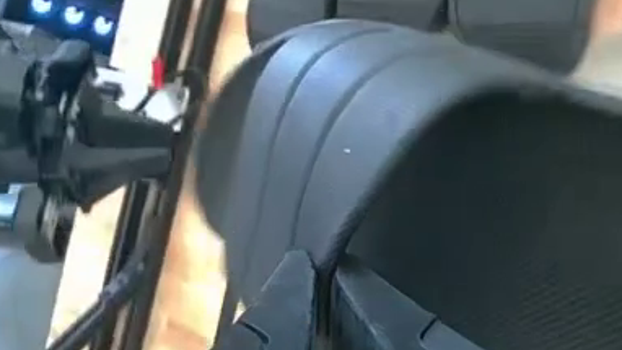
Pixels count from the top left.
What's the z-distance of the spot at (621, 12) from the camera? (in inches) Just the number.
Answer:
15.0
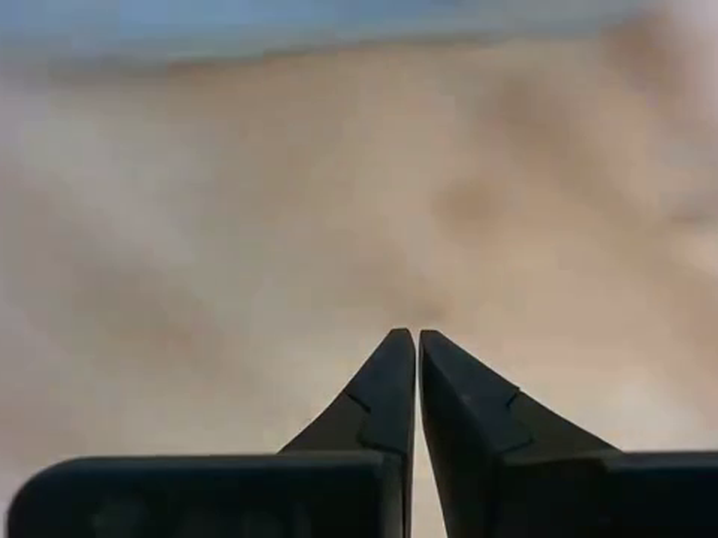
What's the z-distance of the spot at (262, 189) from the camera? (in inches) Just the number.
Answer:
5.8
